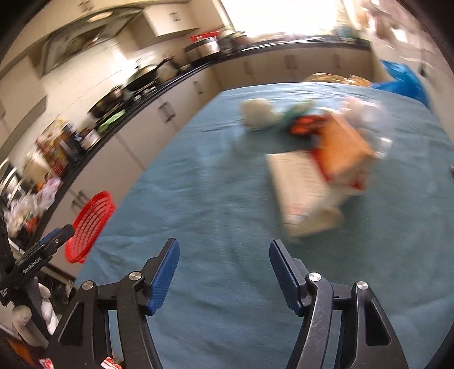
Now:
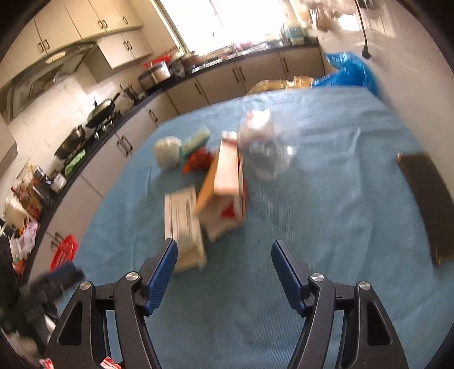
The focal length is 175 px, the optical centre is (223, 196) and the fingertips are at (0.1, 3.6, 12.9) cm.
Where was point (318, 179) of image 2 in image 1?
[406, 169]
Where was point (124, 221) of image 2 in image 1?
[202, 179]
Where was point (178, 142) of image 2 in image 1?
[272, 105]
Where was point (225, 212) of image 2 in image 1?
[352, 180]
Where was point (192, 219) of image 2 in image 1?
[317, 183]
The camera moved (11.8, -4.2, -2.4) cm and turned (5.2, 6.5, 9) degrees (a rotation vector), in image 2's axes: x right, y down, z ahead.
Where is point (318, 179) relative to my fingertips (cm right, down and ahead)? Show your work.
Match in image 1: (406, 169)
Lens distortion: too large to triangulate
Estimated depth: about 19.5 cm
Right of the camera: about 11.8 cm
Down from the camera: about -2.1 cm
From the fingertips = (right, down, depth) - fingertips = (11.8, -2.1, 19.5) - (0.1, 3.6, 12.9) = (11.7, -5.7, 6.6) cm
Between the fingers? no
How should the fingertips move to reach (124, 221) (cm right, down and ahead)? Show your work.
Match in image 1: (202, 179)
Lens distortion: too large to triangulate
Estimated depth: about 28.8 cm
Right of the camera: about -18.5 cm
Down from the camera: about 4.8 cm
From the fingertips = (right, down, depth) - fingertips = (-18.5, 4.8, 28.8) - (0.1, 3.6, 12.9) = (-18.6, 1.2, 15.9) cm
Between the fingers? no
